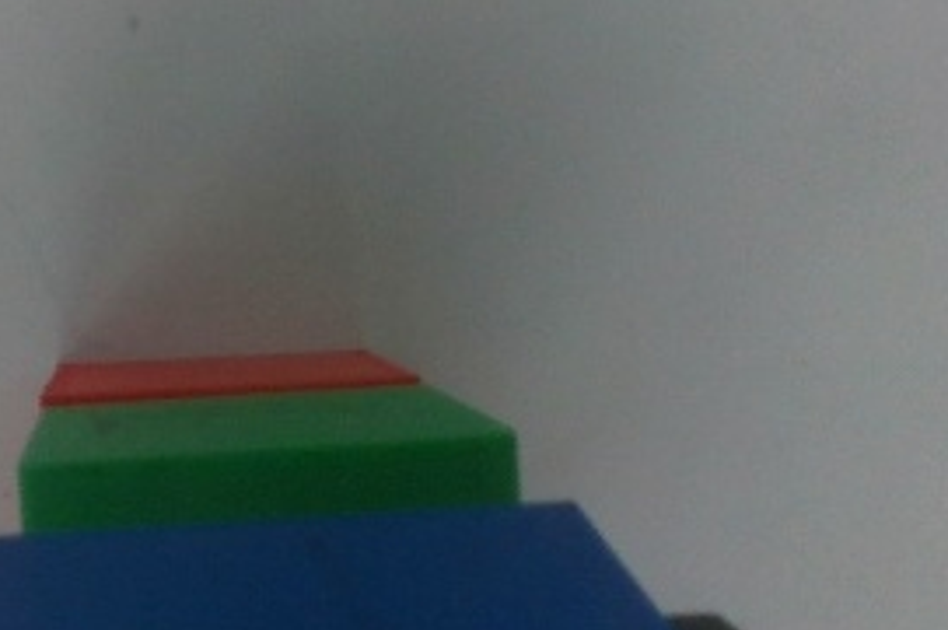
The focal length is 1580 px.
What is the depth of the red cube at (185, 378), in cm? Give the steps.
Real span ≈ 5.4 cm
Endpoints: (46, 385), (402, 369)
Span in the image = √((402 − 46)² + (385 − 369)²) = 356 px
Distance from the camera = focal length × real span / span in the image = 1580 × 5.4 / 356 = 24.0 cm
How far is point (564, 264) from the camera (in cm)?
25.8
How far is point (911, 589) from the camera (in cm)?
26.6
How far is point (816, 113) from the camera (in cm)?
25.9
